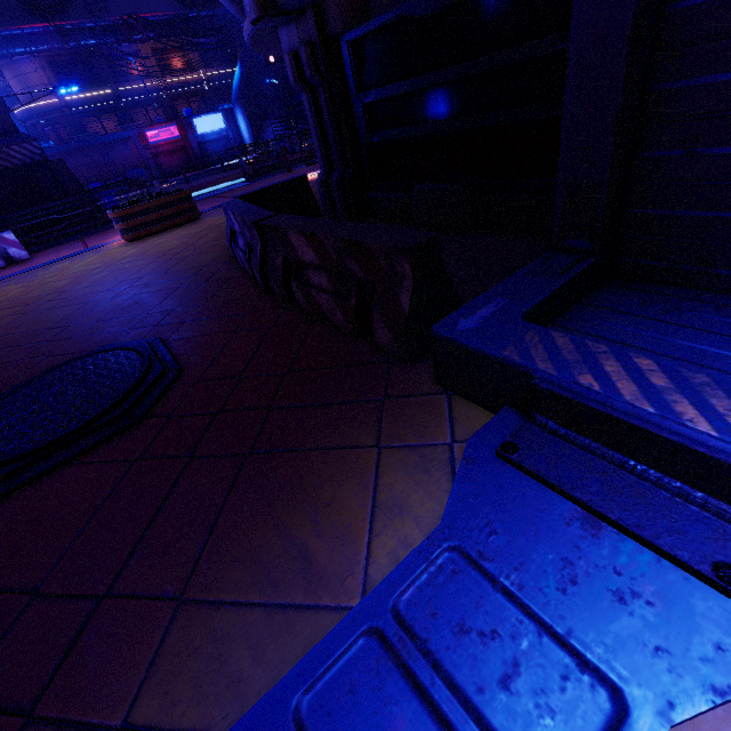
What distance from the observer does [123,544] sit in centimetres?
206

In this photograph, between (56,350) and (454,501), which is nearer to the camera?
(454,501)

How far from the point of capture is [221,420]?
9.15ft

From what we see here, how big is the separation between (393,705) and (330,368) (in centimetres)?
218

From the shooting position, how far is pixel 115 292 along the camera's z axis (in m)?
6.32

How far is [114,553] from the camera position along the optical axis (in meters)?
2.02

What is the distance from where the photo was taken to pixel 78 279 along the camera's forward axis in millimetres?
7805

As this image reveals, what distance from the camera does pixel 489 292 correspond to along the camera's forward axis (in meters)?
2.62

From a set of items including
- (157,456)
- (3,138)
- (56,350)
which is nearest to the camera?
(157,456)

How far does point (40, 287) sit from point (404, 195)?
8028 millimetres

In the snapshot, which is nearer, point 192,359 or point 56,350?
point 192,359

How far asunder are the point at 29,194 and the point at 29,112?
32.0 m

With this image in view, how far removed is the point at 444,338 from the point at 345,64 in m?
5.71

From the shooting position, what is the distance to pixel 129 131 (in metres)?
36.6

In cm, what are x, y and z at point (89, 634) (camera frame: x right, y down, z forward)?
(-128, 125, 169)

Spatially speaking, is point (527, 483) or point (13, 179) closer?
point (527, 483)

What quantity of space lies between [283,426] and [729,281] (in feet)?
10.2

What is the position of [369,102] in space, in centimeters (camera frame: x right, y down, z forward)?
(6, -421, 584)

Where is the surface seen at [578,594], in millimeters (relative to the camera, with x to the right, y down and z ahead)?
(787, 846, 1350)

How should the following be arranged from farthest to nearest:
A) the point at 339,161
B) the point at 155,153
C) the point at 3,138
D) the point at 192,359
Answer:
the point at 155,153 → the point at 3,138 → the point at 339,161 → the point at 192,359

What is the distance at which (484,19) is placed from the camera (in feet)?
13.2

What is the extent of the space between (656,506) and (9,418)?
15.5 ft

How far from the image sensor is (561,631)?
4.22ft
